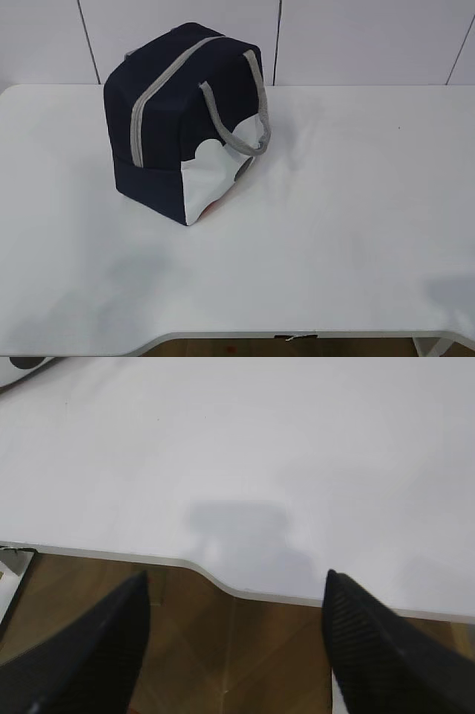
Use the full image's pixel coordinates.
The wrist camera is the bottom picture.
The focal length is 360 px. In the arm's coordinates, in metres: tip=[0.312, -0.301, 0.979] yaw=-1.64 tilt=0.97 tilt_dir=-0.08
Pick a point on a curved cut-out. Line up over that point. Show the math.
Curved cut-out: at (215, 576)
Spot straight below the gripper: (226, 682)
Offset right in the image ≈ -0.011 m
Offset up in the image ≈ 0.090 m
Image right, in the arm's axes = (cos(yaw), sin(yaw)) = (cos(-1.64), sin(-1.64)) = (-0.069, -0.998)
Image up, in the arm's axes = (-sin(yaw), cos(yaw)) = (0.998, -0.069)
Move = offset right × image right + offset up × image up = -0.011 × (-0.069, -0.998) + 0.090 × (0.998, -0.069) = (0.091, 0.005) m
Goal = tip + move = (0.312, -0.301) + (0.091, 0.005) = (0.403, -0.296) m
Distance to move = √(0.091² + 0.005²) = 0.091 m
Lined up to begin with (within 0.02 m)? 0.091 ≥ 0.02, so no
